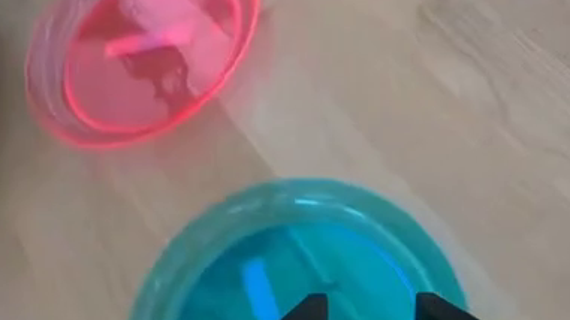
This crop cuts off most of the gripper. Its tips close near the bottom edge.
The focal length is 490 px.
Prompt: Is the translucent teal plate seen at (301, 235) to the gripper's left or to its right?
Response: Left.

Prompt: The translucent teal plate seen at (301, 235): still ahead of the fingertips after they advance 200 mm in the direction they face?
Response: No.

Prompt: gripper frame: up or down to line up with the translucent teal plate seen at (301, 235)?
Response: Down.

